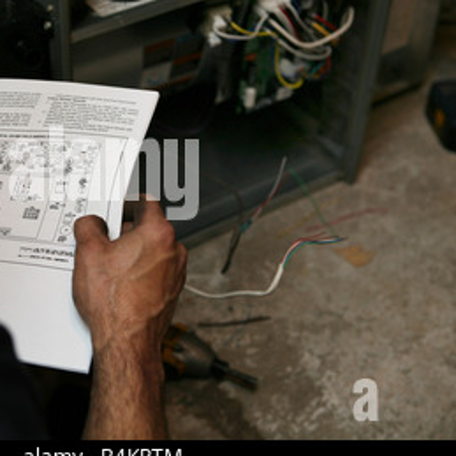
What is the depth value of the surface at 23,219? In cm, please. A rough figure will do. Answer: 129 cm from the camera.
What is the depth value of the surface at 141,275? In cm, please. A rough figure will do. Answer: 126 cm from the camera.
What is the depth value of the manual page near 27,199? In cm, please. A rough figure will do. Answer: 130 cm from the camera.
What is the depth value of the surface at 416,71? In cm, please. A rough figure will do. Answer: 214 cm from the camera.
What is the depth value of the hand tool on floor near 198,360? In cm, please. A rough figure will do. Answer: 167 cm from the camera.
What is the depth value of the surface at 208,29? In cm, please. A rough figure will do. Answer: 175 cm from the camera.
